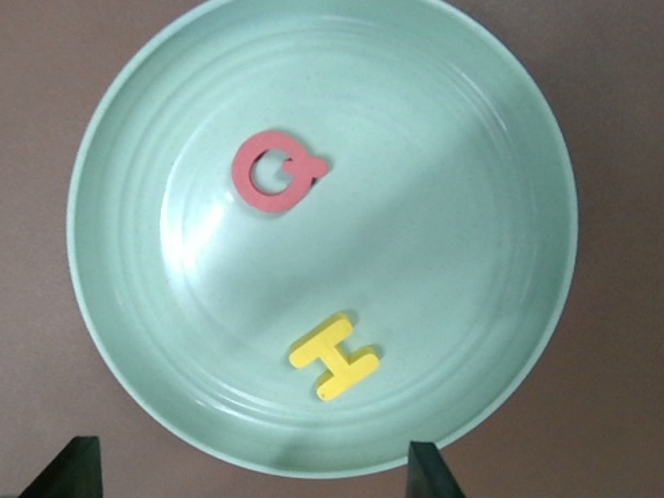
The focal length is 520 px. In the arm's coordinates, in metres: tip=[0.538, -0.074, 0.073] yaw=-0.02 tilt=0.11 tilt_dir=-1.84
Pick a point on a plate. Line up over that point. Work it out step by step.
Plate: pixel (459, 212)
Spot straight below the gripper: (270, 377)
Gap right in the image ≈ 0.082 m
Gap up in the image ≈ 0.073 m
Image right, in the arm's axes = (cos(yaw), sin(yaw)) = (cos(-0.02), sin(-0.02)) = (1.000, -0.020)
Image up, in the arm's axes = (-sin(yaw), cos(yaw)) = (0.020, 1.000)
Move = gap right * image right + gap up * image up = 0.082 * (1.000, -0.020) + 0.073 * (0.020, 1.000) = (0.083, 0.071) m
Target = tip + move = (0.538, -0.074) + (0.083, 0.071) = (0.621, -0.003) m
Distance to move = sqrt(0.083^2 + 0.071^2) = 0.109 m
Already lined up (within 0.02 m)? 0.109 >= 0.02, so no
